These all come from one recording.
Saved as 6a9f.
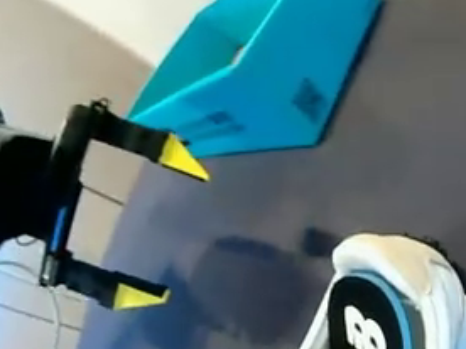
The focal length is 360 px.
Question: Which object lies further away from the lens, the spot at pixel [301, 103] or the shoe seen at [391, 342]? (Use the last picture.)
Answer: The spot at pixel [301, 103].

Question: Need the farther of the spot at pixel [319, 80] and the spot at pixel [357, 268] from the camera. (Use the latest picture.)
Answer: The spot at pixel [319, 80].

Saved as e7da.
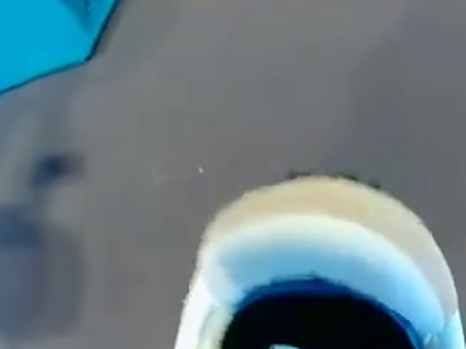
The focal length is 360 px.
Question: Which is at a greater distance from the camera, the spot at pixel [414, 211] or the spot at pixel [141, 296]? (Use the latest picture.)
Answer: The spot at pixel [141, 296].

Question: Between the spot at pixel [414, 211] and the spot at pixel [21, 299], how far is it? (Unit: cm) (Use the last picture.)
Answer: 25.8 centimeters.

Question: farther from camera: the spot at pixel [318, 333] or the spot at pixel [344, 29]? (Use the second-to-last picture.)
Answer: The spot at pixel [344, 29].

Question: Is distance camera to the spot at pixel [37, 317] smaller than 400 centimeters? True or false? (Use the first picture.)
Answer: True.

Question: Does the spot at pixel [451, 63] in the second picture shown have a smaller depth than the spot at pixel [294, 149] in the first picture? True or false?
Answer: True.

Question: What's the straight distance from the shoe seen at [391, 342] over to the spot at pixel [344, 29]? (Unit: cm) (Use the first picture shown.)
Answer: 41.4 centimeters.

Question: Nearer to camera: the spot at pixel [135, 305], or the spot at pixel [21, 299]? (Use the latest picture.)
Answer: The spot at pixel [135, 305].

